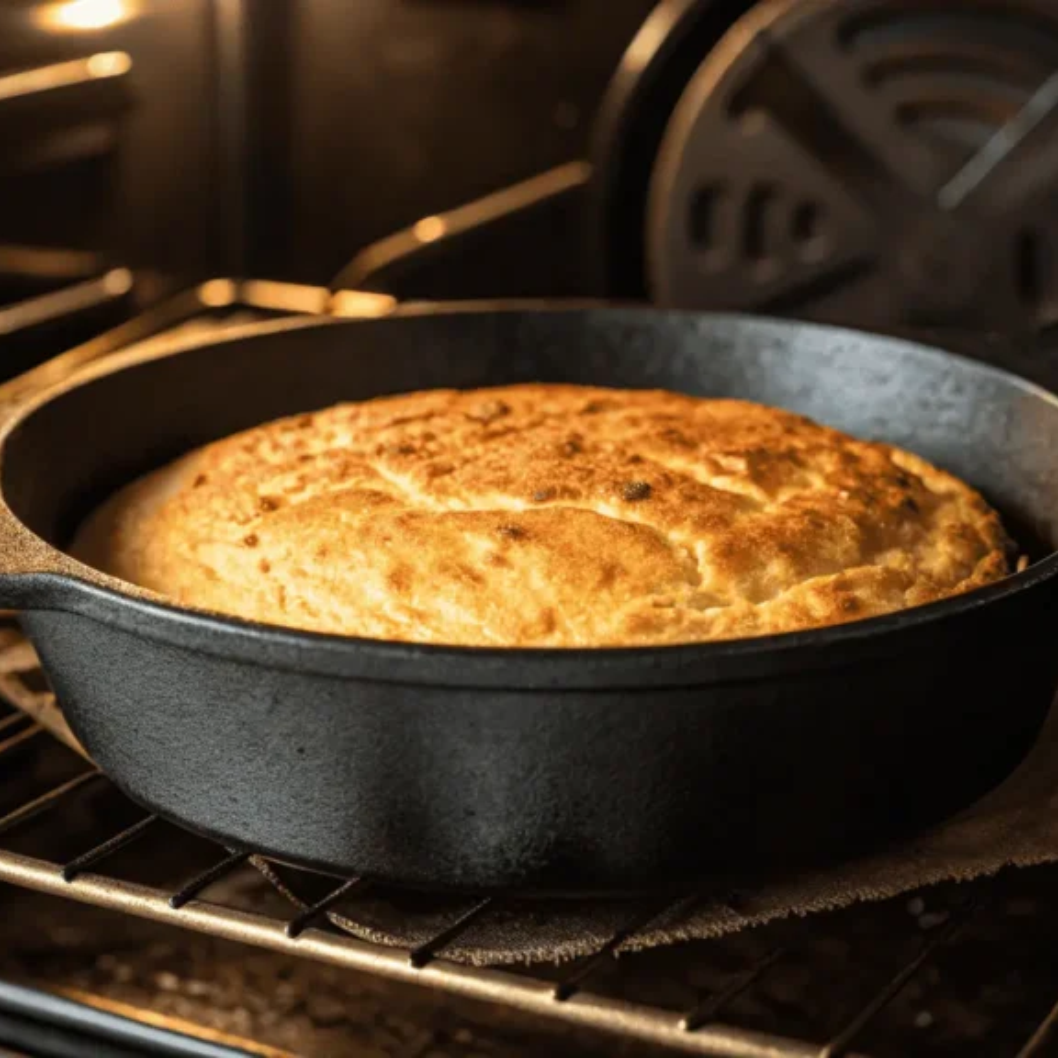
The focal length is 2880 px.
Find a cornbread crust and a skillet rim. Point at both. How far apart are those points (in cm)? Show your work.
Cornbread crust: pixel (548, 520), depth ≈ 70.7 cm
Skillet rim: pixel (493, 658), depth ≈ 59.4 cm
Difference in the image plane ≈ 3.2 cm
Depth difference = 70.7 − 59.4 = 11.3 cm
Total distance = √(difference in the image plane² + depth difference²) = √(3.2² + 11.3²) = 11.7 cm
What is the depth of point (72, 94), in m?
0.930
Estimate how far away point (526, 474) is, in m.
0.739
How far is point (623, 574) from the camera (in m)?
0.686
